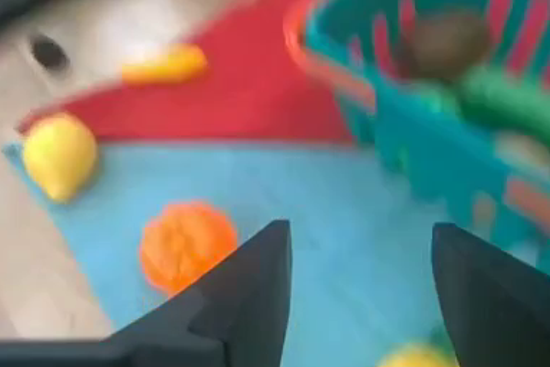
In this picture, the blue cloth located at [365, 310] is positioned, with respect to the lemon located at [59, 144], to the right.
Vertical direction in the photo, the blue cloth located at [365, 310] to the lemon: up.
